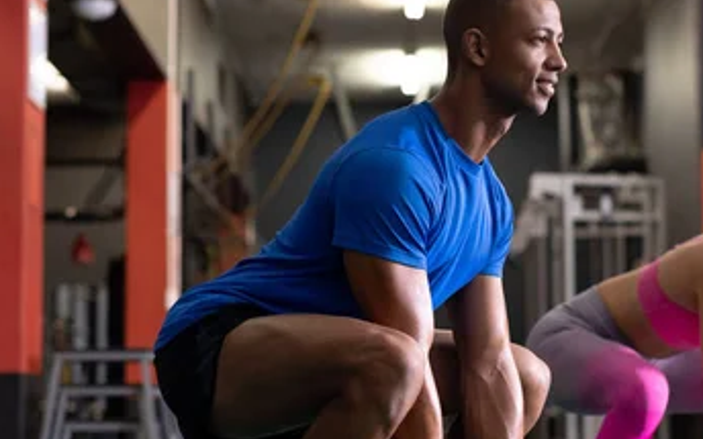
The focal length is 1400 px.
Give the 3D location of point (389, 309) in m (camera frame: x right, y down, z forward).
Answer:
(0.05, 0.11, 1.77)

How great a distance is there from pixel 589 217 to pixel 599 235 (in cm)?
24

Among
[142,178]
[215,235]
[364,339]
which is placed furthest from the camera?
[215,235]

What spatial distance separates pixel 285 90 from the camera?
13.2 meters

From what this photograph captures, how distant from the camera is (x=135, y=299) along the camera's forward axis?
319 inches

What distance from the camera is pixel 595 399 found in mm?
2713

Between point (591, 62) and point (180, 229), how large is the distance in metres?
4.75

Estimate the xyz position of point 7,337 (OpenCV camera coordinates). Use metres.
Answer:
(-1.21, 0.41, 4.86)

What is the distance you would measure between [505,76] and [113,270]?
25.2ft

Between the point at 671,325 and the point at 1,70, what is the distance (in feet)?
9.89

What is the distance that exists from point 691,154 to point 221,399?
22.6ft

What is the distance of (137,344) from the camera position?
26.5ft

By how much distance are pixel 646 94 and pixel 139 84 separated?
3.69 m

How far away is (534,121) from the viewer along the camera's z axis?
44.0 ft

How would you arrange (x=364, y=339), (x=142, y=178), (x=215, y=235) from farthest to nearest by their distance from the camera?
(x=215, y=235) → (x=142, y=178) → (x=364, y=339)

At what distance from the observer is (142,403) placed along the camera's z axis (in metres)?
5.12

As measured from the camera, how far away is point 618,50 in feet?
37.6

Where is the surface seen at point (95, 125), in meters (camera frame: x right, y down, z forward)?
(-2.33, -0.86, 12.73)

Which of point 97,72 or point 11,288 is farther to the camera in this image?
point 97,72

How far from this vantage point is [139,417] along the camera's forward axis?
201 inches

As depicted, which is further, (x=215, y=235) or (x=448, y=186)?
(x=215, y=235)

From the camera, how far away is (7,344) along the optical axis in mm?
4856

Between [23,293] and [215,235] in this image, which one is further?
[215,235]
